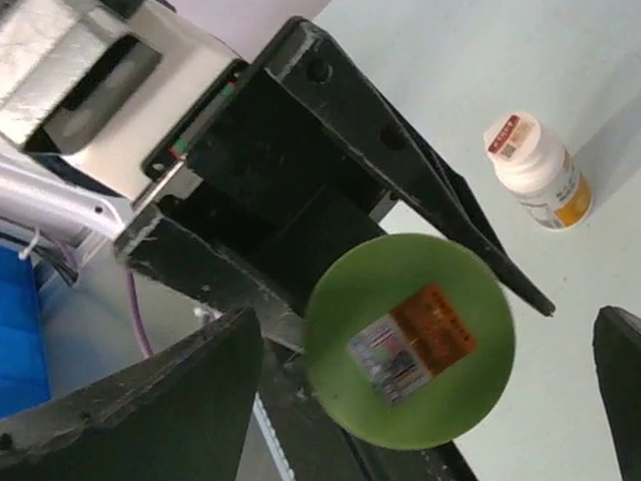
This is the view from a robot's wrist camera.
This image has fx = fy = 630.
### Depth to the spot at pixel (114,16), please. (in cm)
16.9 centimeters.

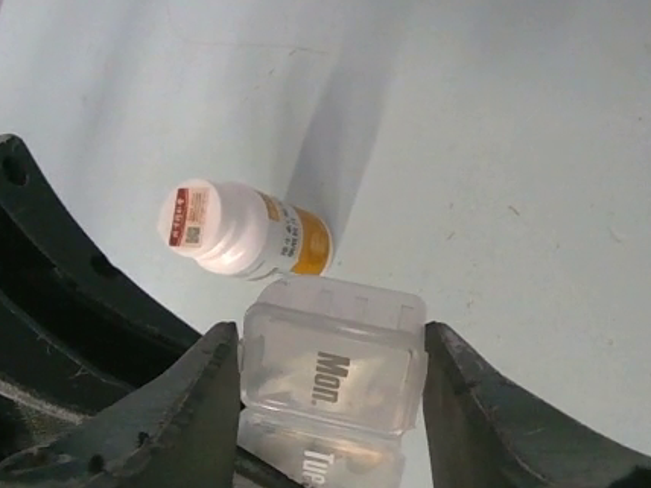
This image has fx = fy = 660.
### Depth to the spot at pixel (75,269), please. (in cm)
16.3 centimeters.

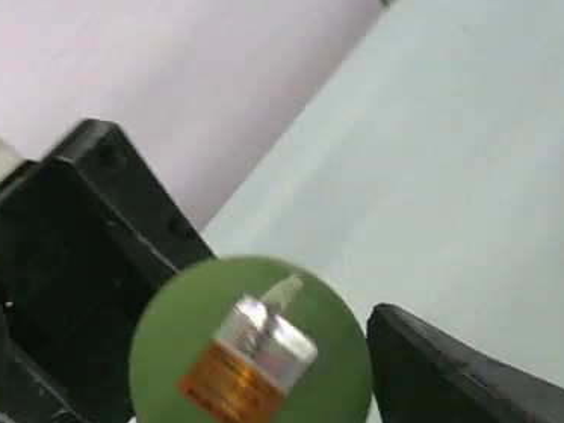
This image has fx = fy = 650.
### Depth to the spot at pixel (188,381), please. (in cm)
12.2 centimeters.

